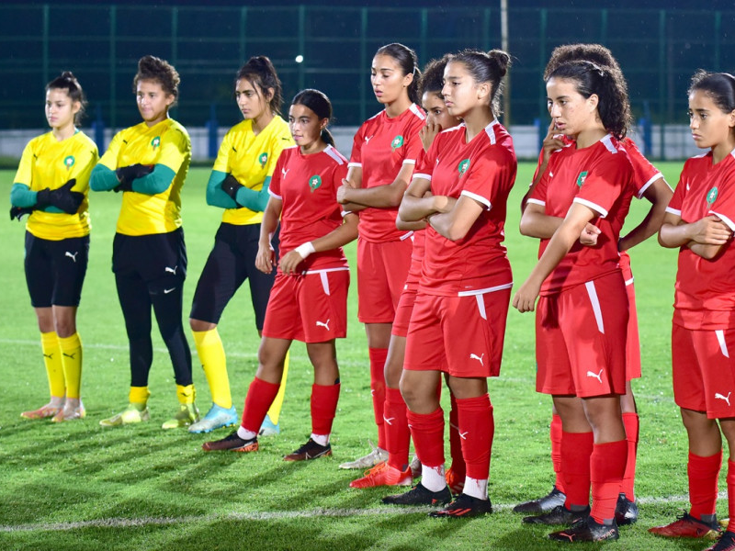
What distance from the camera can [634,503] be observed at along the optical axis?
8067 millimetres

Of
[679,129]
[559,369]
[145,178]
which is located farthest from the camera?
[679,129]

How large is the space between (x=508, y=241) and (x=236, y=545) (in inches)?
845

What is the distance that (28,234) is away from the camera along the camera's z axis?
12126 millimetres

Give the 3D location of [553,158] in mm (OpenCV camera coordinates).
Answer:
(718, -452, 7659)

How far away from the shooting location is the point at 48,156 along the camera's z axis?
39.5 feet

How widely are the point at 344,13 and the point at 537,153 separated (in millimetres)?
7694

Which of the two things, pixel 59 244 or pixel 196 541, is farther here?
pixel 59 244

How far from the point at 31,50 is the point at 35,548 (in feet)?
166

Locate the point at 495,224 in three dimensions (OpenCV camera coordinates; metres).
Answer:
(0.52, -0.20, 7.97)

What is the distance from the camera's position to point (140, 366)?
11.8 metres

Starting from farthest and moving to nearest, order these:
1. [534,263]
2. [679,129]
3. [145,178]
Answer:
[679,129] → [534,263] → [145,178]

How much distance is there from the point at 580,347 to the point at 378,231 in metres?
2.30

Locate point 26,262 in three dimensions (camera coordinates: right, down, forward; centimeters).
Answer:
(-209, -8, 1215)

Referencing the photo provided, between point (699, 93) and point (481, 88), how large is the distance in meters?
1.00

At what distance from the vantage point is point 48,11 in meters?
58.0

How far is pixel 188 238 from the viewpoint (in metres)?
29.1

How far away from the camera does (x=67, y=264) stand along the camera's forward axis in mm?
11861

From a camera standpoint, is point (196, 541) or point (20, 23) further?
point (20, 23)

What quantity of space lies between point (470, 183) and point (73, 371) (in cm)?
497

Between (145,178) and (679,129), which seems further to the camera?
(679,129)

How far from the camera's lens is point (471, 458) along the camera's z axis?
800 centimetres

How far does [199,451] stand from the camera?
10386mm
